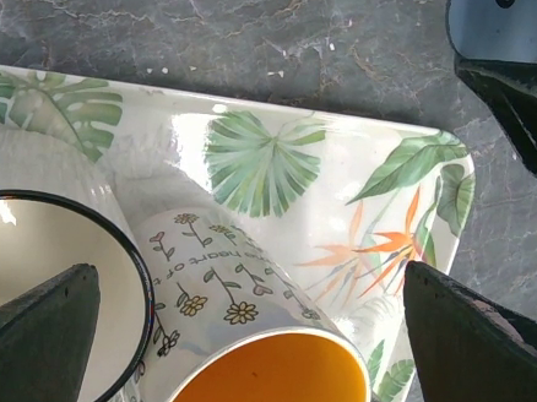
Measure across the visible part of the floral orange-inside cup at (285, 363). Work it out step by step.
Physical size ≈ 8.0 cm
Endpoints: (147, 347), (366, 373)
Size in the image = √((366 − 147)² + (373 − 347)²) = 221 px
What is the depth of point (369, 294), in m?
0.349
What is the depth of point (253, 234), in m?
0.298
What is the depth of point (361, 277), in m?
0.340
